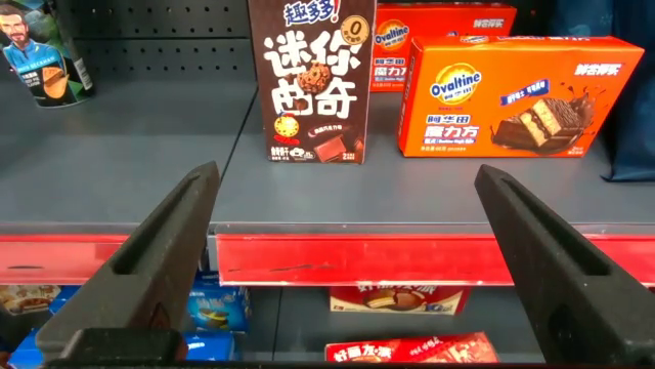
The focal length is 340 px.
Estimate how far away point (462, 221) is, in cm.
25.1
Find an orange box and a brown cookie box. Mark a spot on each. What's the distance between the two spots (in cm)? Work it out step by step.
Orange box: pixel (517, 97), depth ~ 28.1 cm
Brown cookie box: pixel (312, 86), depth ~ 26.3 cm
Gap across the image ~ 17.2 cm
Depth gap = 28.1 - 26.3 = 1.8 cm
Distance = sqrt(gap across the image**2 + depth gap**2) = sqrt(17.2**2 + 1.8**2) = 17.3 cm
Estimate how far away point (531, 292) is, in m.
0.089
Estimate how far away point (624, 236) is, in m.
0.249
